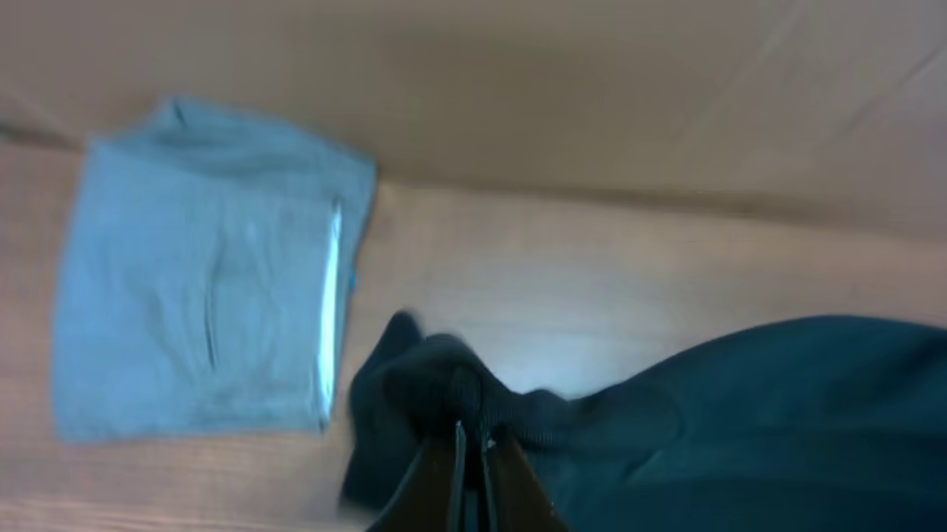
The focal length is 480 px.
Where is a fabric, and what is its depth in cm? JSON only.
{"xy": [225, 198], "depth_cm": 46.7}
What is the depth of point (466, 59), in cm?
39.6
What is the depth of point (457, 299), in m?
0.53
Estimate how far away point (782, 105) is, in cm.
41.7
